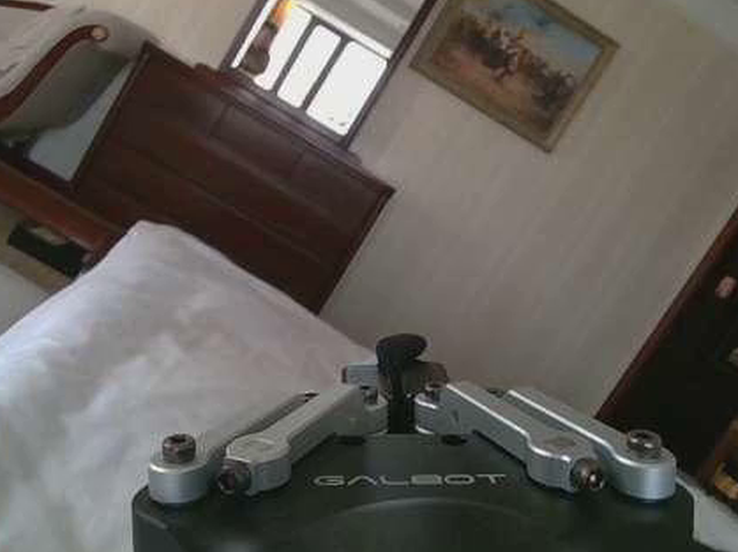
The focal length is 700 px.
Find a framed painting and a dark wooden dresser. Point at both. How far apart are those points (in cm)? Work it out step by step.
Framed painting: pixel (502, 46), depth ≈ 328.0 cm
Dark wooden dresser: pixel (196, 154), depth ≈ 283.3 cm
Offset across the image ≈ 144.6 cm
Depth offset = 328.0 - 283.3 = 44.7 cm
Distance = sqrt(offset across the image^2 + depth offset^2) = sqrt(144.6^2 + 44.7^2) = 151.4 cm
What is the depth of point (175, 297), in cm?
110.7
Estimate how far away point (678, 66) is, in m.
3.346
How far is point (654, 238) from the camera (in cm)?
346.0
